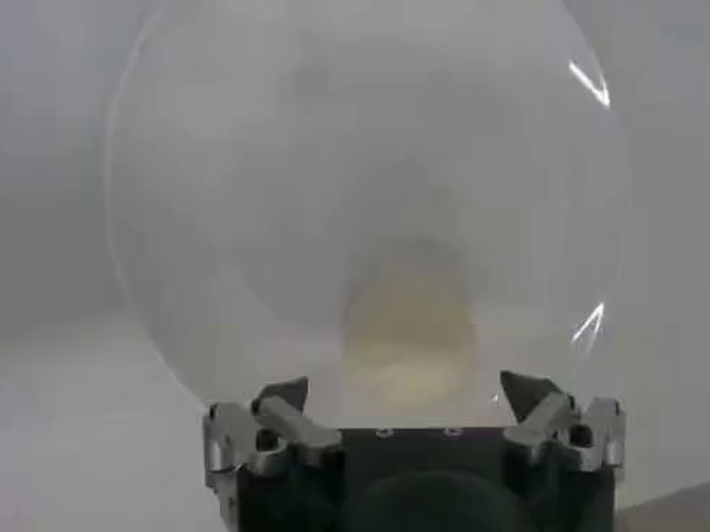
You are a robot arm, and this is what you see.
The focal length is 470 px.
Prompt: i need the depth for point (690,31)
Give it in m.
Response: 0.342

Prompt: Which lies at a shorter distance from the camera: point (140,140) or point (506,83)?
Response: point (140,140)

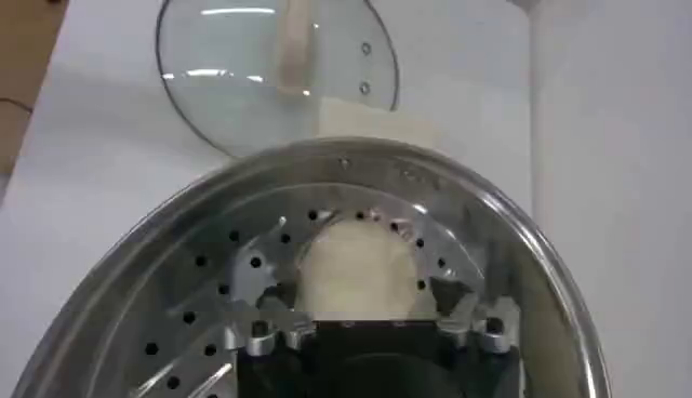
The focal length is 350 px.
Prompt: i need the depth for point (464,189)
Give it in m.
Response: 0.205

Prompt: Which lies at a shorter distance from the camera: point (480,280) or point (560,27)?
Response: point (480,280)

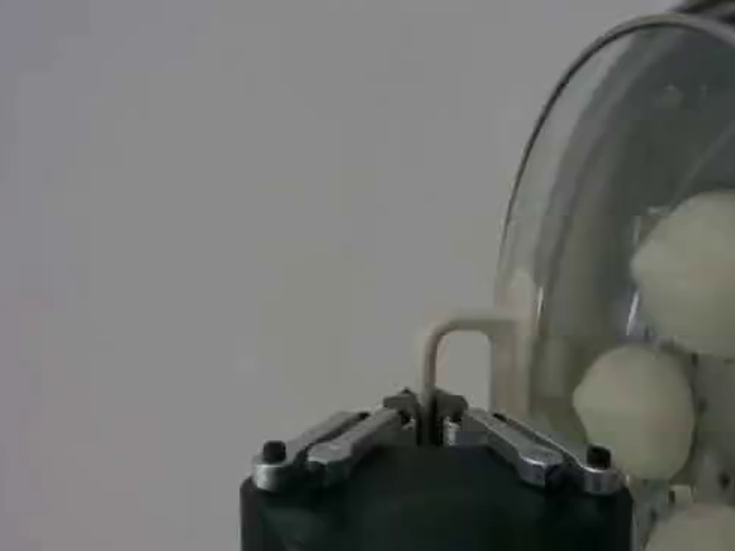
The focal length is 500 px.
Prompt: i need the depth for point (231,375)
Give it in m.
Response: 0.526

